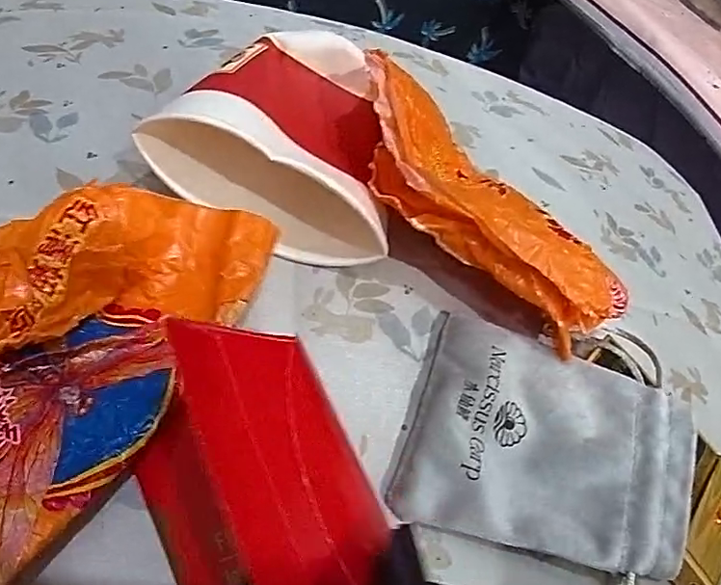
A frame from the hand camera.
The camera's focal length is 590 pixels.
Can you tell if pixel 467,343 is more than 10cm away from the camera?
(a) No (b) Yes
b
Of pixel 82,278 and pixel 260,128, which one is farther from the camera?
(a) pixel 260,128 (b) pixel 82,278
a
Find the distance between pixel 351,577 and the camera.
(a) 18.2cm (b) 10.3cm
b
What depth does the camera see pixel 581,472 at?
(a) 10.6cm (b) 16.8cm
b
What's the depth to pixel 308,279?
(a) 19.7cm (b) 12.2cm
a
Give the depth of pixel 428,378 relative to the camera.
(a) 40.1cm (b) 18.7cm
b
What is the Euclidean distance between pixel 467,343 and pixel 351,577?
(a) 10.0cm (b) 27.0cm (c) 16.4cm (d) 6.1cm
a
